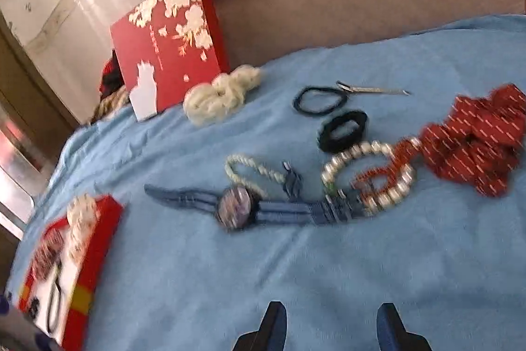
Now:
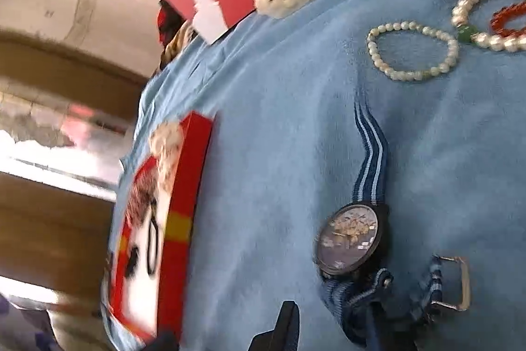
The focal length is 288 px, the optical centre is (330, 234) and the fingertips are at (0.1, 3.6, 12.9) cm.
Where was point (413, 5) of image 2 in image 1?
[299, 152]
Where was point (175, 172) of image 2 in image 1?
[85, 248]
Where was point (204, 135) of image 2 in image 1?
[114, 220]
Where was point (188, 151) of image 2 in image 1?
[98, 232]
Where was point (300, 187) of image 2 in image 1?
[183, 294]
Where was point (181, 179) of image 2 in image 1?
[89, 257]
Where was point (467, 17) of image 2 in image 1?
[334, 175]
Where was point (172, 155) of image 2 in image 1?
[84, 230]
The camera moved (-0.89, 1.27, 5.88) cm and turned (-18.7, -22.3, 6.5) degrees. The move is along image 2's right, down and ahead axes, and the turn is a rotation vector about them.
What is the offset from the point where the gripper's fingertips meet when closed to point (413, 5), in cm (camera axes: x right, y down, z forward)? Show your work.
In image 1: (299, 152)
Lens distortion: too large to triangulate
Depth by eye ≈ 15.3 cm
Right of the camera ≈ 6.1 cm
Down from the camera ≈ -16.7 cm
Offset = (right, down, depth) - fingertips = (6.1, -16.7, 15.3) - (0.1, 3.6, 12.9) = (6.0, -20.3, 2.4) cm
Between the fingers? no
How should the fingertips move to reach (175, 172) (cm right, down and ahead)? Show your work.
In image 1: (85, 248)
Lens distortion: too large to triangulate
Depth by eye ≈ 28.0 cm
Right of the camera ≈ -17.2 cm
Down from the camera ≈ -6.9 cm
Offset = (right, down, depth) - fingertips = (-17.2, -6.9, 28.0) - (0.1, 3.6, 12.9) = (-17.3, -10.5, 15.1) cm
Between the fingers? no
